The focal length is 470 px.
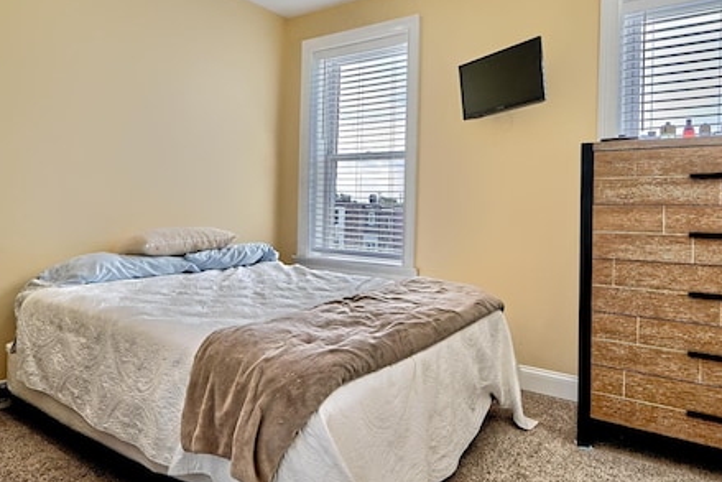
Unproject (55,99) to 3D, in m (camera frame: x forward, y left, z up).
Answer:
(2.65, 1.73, 0.81)

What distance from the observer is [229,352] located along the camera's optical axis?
154 cm

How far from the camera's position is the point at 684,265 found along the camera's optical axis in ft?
6.61

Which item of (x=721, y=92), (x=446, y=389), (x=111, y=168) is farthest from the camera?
(x=111, y=168)

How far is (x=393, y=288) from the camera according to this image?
2467mm

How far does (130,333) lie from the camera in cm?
184

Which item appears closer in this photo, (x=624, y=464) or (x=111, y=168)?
(x=624, y=464)

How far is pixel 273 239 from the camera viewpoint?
13.6 ft

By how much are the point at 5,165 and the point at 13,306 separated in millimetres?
746

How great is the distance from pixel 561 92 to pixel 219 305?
2.28 metres

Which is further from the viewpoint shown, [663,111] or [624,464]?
[663,111]

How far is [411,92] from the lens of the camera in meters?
3.35

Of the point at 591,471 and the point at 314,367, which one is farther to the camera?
the point at 591,471

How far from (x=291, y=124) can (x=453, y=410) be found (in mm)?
2854

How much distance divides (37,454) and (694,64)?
12.2ft

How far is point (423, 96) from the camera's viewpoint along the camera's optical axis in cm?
332

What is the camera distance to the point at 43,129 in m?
2.61

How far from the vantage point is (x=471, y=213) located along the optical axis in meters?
3.15

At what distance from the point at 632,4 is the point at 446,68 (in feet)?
3.77

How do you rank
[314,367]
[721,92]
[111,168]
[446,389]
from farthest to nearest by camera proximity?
[111,168] > [721,92] > [446,389] > [314,367]

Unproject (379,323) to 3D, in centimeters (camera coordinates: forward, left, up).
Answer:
(182, -7, -31)

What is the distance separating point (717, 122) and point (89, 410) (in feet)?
10.8

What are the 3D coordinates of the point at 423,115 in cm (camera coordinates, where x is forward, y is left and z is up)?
(333, -45, 90)
